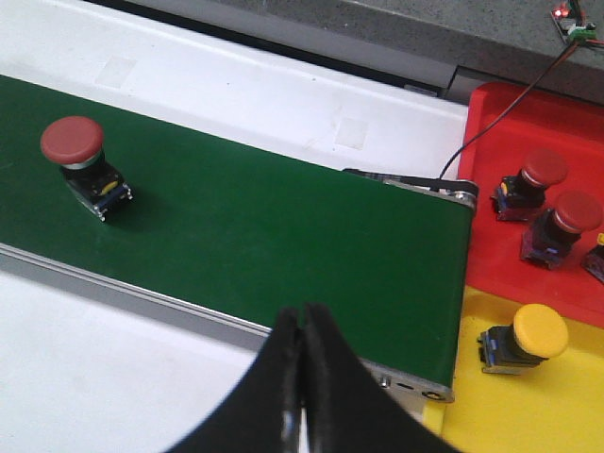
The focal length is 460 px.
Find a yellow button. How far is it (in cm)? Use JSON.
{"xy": [540, 329], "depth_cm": 32.2}
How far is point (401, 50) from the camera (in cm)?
49.8
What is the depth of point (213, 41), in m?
0.565
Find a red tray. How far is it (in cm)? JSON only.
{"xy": [567, 126], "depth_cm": 51.3}
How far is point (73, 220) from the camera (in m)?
0.348
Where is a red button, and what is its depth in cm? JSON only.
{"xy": [72, 141], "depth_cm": 30.0}
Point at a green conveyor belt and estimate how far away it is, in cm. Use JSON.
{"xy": [243, 231], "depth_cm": 35.4}
